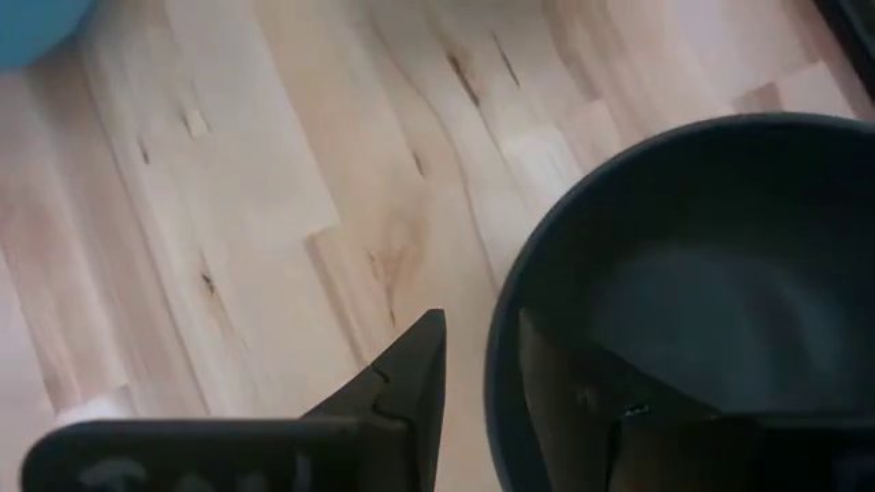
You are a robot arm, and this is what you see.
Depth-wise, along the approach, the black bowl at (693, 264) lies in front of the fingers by 5.4 cm.
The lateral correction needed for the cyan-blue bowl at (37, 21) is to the left.
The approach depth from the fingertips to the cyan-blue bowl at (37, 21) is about 13.0 cm.
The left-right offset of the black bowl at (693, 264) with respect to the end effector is 8.3 cm to the right.
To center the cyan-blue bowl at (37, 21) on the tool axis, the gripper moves 19.5 cm to the left and 8.2 cm up.
